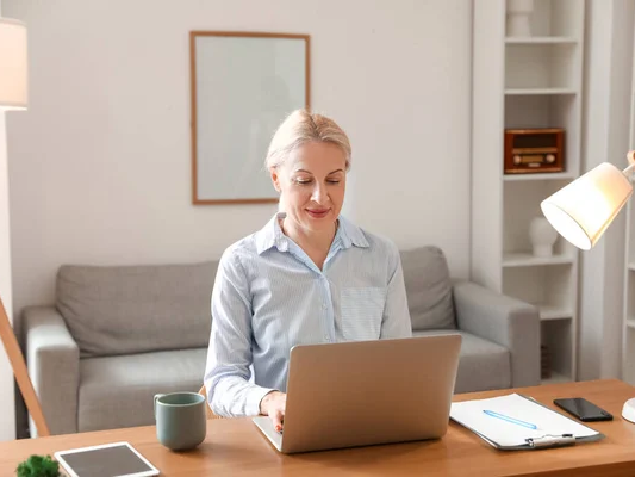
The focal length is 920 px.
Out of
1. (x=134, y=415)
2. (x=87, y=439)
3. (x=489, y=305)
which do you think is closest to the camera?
(x=87, y=439)

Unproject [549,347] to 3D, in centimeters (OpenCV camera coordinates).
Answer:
(123, 58, 487)

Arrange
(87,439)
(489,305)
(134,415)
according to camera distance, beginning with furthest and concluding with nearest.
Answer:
1. (489,305)
2. (134,415)
3. (87,439)

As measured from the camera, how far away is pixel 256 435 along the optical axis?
6.13ft

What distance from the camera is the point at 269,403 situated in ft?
6.43

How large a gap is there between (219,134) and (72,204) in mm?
744

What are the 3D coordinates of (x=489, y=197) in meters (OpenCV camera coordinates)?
(0.86, -0.21, 4.64)

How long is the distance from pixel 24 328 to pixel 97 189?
0.70 metres

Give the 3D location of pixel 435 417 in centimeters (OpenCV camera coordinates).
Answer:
(23, 35, 183)

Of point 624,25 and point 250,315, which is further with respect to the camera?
point 624,25

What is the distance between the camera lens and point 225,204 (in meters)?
4.38

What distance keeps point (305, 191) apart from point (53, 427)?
5.79 ft

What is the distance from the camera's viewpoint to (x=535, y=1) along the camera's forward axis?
15.6ft

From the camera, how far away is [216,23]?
14.0ft

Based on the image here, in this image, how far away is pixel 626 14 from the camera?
14.1 feet

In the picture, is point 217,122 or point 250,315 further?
point 217,122

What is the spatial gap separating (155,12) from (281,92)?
681 mm

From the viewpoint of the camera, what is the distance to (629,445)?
1.82m

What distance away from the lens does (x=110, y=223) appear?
13.9 ft

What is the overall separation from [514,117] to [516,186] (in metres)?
0.37

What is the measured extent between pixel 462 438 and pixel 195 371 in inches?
78.6

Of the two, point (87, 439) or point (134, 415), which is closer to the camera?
point (87, 439)

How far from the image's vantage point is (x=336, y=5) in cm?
446
